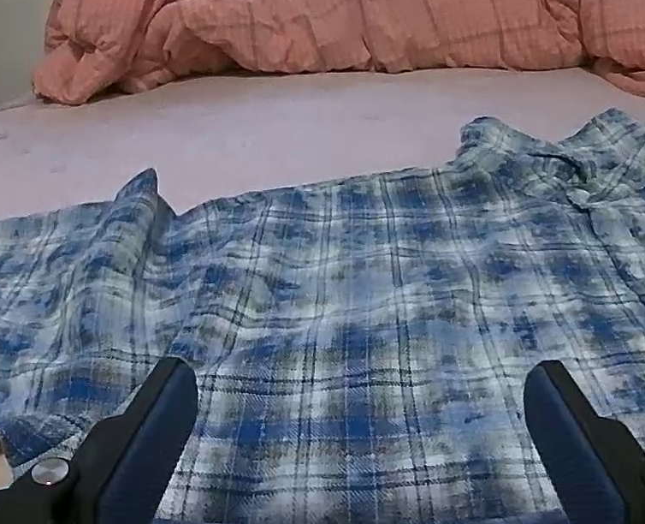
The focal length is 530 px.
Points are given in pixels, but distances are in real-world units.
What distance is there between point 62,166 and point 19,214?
111 millimetres

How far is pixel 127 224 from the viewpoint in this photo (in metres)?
0.29

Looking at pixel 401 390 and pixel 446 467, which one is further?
pixel 401 390

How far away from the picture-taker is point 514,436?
182 millimetres

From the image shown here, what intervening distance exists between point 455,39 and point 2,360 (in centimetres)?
74.0

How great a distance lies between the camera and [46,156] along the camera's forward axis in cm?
50.8

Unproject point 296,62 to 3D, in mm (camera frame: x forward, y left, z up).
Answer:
(747, 42, 296)

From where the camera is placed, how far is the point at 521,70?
0.78m

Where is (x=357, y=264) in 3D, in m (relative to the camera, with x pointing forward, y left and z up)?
(0.295, -0.019, -0.002)

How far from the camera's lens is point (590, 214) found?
1.065 feet

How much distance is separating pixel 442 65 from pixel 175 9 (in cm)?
42.0

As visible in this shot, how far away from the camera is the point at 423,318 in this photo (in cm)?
24.8

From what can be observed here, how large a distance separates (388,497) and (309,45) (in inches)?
27.51

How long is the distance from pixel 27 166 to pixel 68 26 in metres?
0.32

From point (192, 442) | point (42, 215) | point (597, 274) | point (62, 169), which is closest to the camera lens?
point (192, 442)

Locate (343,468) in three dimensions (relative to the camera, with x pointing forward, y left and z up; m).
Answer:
(0.176, -0.007, -0.073)

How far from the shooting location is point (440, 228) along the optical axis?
0.33 m

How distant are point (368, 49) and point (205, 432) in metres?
0.68

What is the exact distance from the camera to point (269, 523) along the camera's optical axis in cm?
15.7

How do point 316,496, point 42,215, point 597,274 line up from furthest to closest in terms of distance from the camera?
point 42,215 → point 597,274 → point 316,496

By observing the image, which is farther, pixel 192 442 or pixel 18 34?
pixel 18 34

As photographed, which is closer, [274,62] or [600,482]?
[600,482]

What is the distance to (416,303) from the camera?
25.8 centimetres
